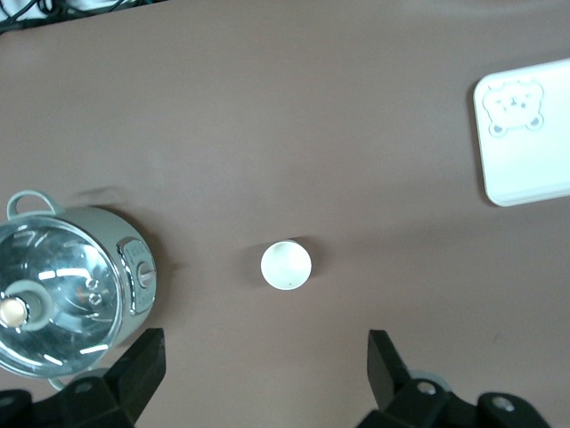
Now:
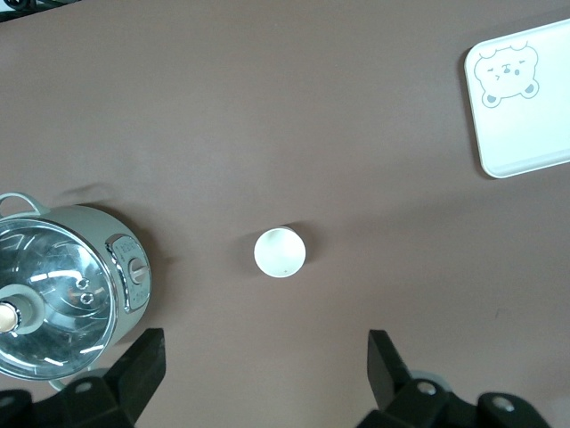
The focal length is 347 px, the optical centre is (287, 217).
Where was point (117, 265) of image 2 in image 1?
[126, 267]
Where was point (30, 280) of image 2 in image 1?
[38, 278]
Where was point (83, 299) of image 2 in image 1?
[91, 299]
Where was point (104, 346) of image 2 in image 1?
[107, 347]
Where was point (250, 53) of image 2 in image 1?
[269, 71]
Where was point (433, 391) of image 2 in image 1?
on the gripper
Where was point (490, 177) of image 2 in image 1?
[493, 205]
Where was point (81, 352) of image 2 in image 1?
[82, 353]
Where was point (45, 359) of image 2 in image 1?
[46, 358]
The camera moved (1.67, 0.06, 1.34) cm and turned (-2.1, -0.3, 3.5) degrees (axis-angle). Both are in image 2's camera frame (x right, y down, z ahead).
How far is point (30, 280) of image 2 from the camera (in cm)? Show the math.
Match in image 1: (38, 278)
Lens distortion: small
Corrected for the turn = (38, 278) rotated by (2.1, 0.3, -3.5) degrees = (46, 280)
Disparity in x = 46 - 30 = 16 px
Pixels from centre = 46 - 287 = -241 px
Depth = (focal length · move right - pixels from centre · move ahead) / disparity = (347 · 1.67 - (-241) · 1.34) / 16 = (579.49 - (-322.94)) / 16 = 902.43 / 16 = 56.4 cm
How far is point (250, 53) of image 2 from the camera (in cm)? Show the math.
Match in image 1: (269, 71)
Lens distortion: small
Corrected for the turn = (269, 71) rotated by (2.1, 0.3, -3.5) degrees = (261, 57)
Disparity in x = 261 - 250 = 11 px
Pixels from centre = 261 - 287 = -26 px
Depth = (focal length · move right - pixels from centre · move ahead) / disparity = (347 · 1.67 - (-26) · 1.34) / 11 = (579.49 - (-34.84)) / 11 = 614.33 / 11 = 55.8 cm
